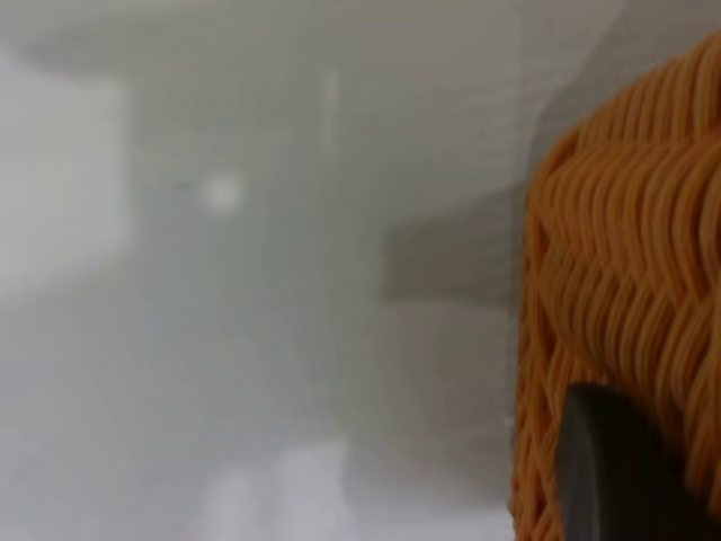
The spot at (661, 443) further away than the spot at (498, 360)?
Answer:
no
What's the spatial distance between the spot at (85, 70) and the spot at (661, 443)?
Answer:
5.6 inches
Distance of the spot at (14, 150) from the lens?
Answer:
6.3 inches
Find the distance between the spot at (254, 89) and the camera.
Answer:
6.8 inches
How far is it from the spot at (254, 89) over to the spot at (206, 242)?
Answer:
1.6 inches
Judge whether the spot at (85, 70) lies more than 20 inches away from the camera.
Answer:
no
